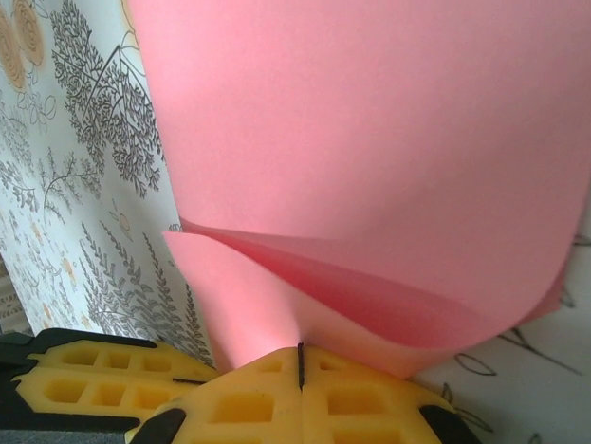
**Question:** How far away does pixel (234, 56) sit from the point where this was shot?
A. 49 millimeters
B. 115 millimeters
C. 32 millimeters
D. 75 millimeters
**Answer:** D

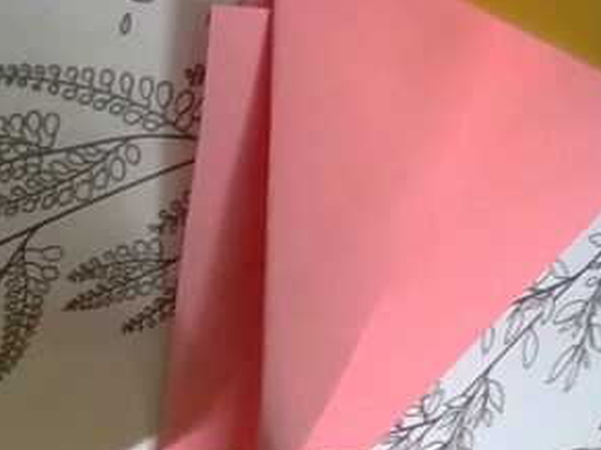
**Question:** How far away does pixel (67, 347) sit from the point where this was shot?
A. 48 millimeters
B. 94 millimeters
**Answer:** B

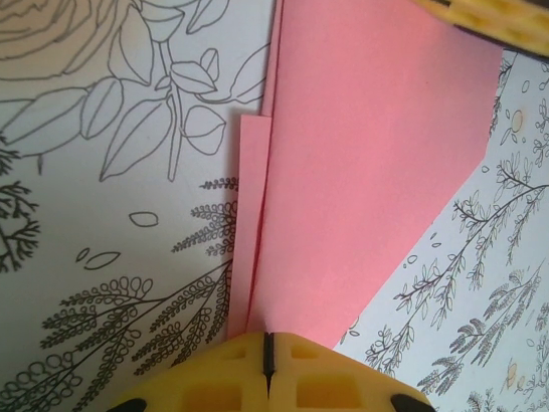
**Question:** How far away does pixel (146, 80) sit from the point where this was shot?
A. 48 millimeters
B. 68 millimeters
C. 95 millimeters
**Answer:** B

